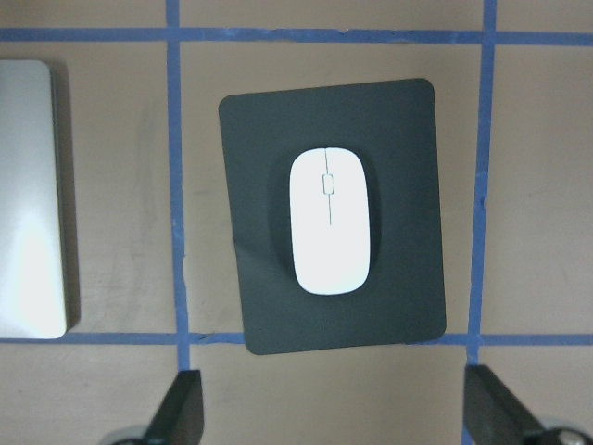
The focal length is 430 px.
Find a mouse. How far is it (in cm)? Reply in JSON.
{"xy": [330, 232], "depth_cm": 31.9}
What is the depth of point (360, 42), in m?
0.327
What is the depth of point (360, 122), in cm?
33.4
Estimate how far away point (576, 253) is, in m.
0.349
